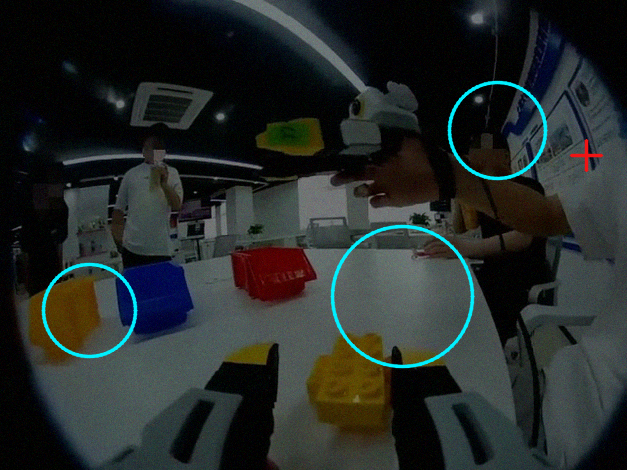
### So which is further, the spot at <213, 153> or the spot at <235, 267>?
The spot at <213, 153>

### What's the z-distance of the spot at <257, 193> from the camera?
5.704 m

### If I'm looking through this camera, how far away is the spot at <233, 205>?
5.267 m

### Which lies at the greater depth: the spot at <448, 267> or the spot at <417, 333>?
The spot at <448, 267>

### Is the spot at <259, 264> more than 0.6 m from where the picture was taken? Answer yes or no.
No

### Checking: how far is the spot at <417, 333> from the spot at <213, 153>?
4.654 m

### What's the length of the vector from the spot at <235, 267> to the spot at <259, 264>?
0.066 m

